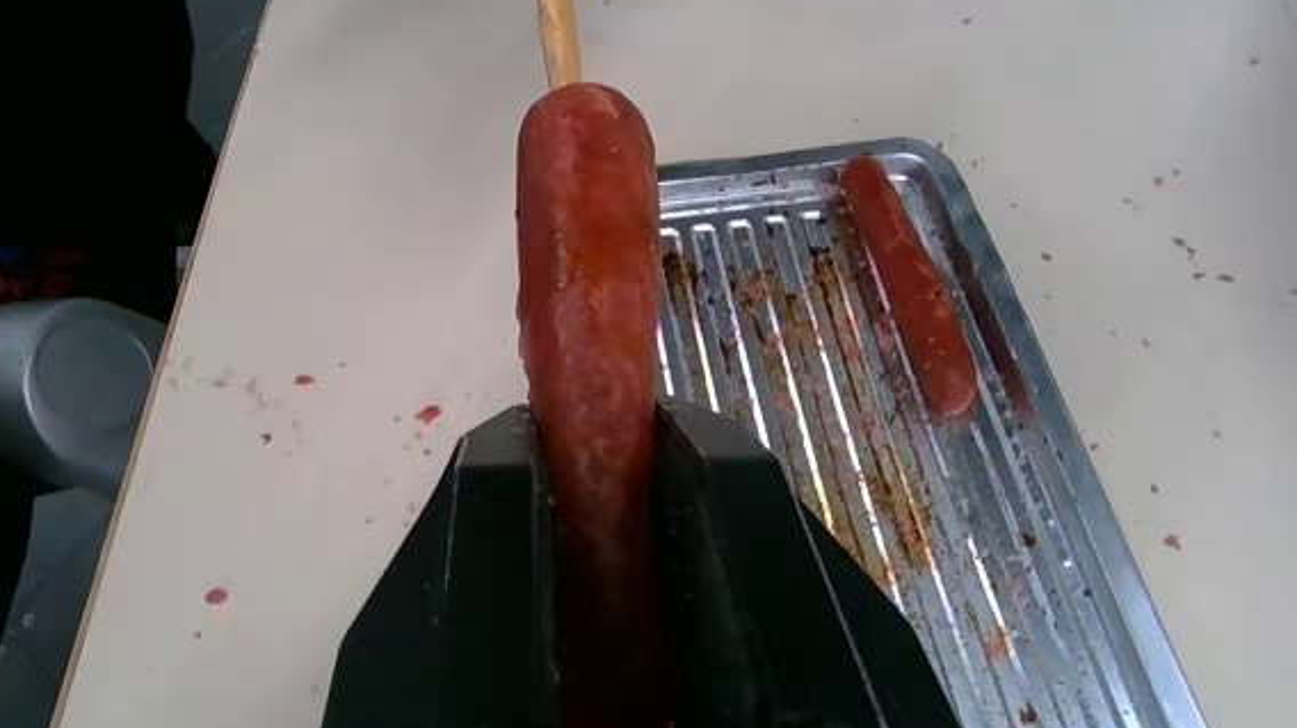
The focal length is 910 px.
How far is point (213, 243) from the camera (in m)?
0.307
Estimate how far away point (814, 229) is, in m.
0.285
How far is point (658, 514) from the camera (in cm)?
8.6
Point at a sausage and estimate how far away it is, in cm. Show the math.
Location: (923, 311)
Opposite edges: (887, 295), (940, 274)
Apparent size = sqrt((940 - 887)^2 + (295 - 274)^2) = 57 px
Actual size: about 1.6 cm
Distance = focal length * actual size / apparent size = 910 * 1.6 / 57 = 25.5 cm
